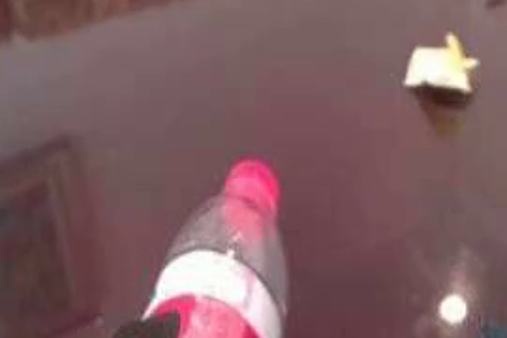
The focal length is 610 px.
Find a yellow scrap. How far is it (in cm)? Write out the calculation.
Location: (440, 66)
Opposite edges: (412, 59), (475, 65)
Size in pixels = √((475 - 412)² + (65 - 59)²) = 63 px
Real size ≈ 6.1 cm
Distance from the camera = focal length × real size / size in pixels = 610 × 6.1 / 63 = 59.1 cm
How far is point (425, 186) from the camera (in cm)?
45.7
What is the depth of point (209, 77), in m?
0.601
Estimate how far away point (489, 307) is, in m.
0.362
